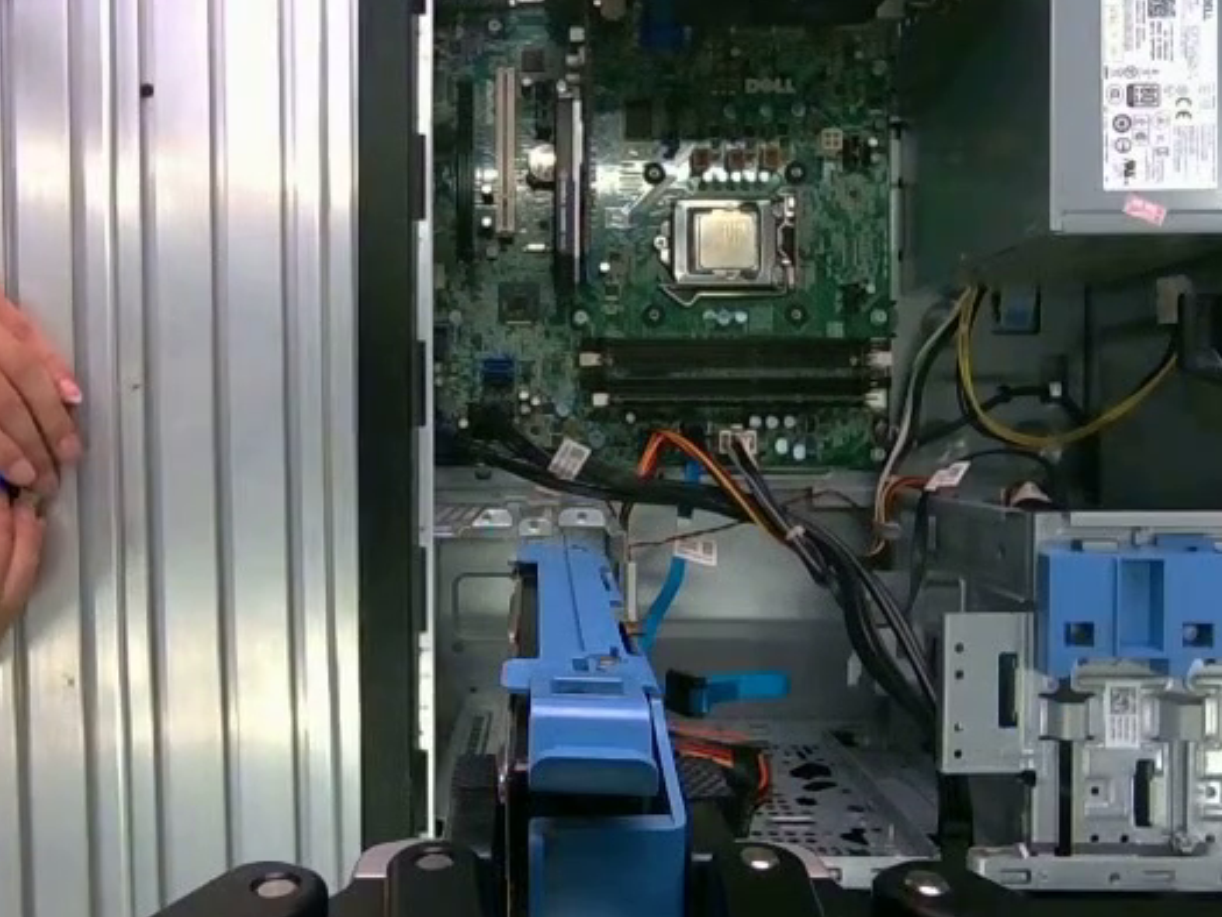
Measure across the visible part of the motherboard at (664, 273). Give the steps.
Physical span ≈ 21.0 cm
Opposite edges: (664, 26), (664, 424)
Span in the image = 424 − 26 = 398 px
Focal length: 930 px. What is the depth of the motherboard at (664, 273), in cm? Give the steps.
Distance from the camera = focal length × physical span / span in the image = 930 × 21.0 / 398 = 49.1 cm
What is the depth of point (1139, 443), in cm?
43.8
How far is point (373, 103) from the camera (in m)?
0.335
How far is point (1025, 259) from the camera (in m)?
0.403
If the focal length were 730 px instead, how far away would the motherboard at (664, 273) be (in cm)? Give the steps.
Distance from the camera = focal length × physical span / span in the image = 730 × 21.0 / 398 = 38.5 cm
